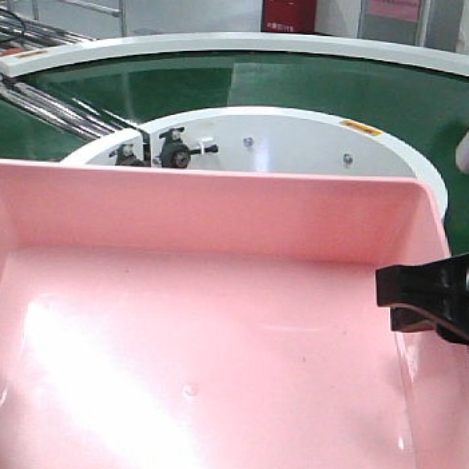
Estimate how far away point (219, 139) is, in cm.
129.1
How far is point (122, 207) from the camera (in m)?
0.484
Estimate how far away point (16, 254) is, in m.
0.519
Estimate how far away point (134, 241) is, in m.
0.517
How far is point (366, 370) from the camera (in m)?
0.476
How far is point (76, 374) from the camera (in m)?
0.462
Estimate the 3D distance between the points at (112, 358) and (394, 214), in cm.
23.0
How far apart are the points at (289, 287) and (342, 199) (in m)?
0.089
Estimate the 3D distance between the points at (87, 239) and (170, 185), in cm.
9.6
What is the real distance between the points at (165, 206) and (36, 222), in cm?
10.1
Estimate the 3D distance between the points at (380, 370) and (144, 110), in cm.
102.3
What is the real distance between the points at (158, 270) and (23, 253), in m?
0.108
